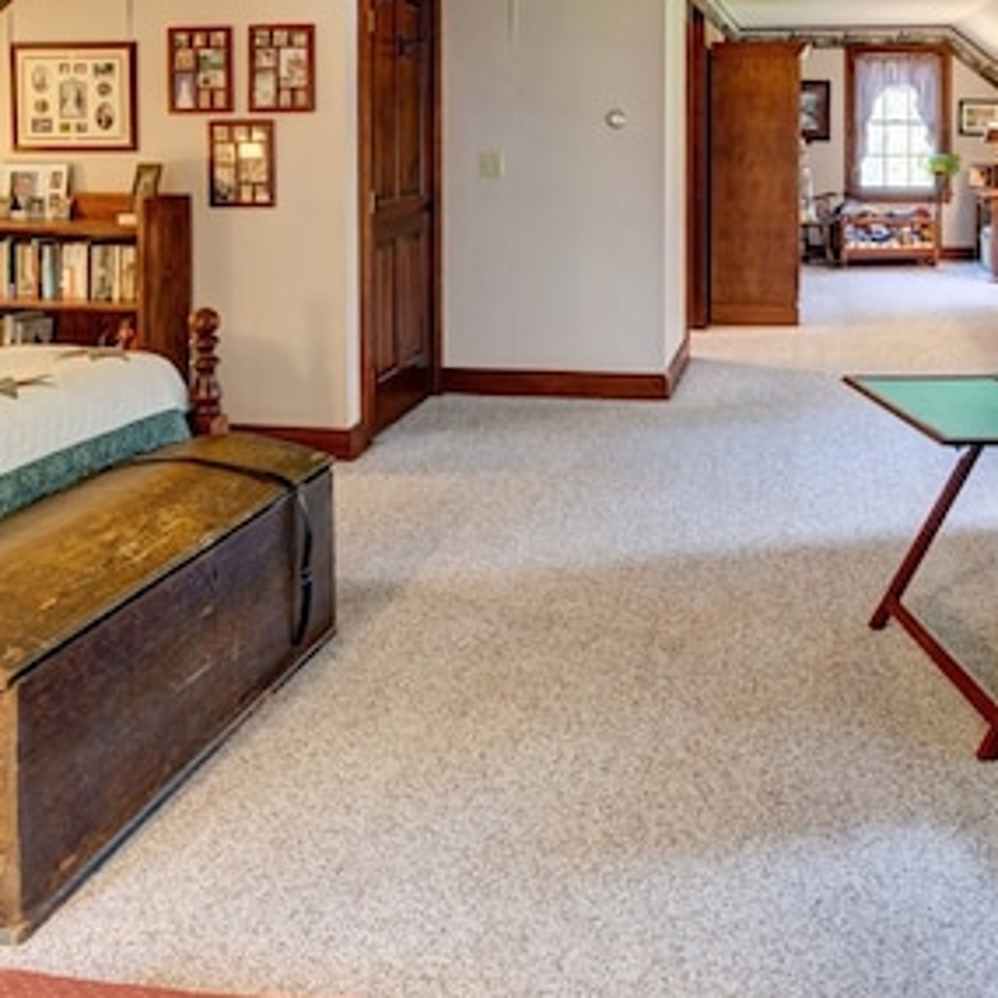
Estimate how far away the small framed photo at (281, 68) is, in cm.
523.0
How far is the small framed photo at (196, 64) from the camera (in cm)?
529.3
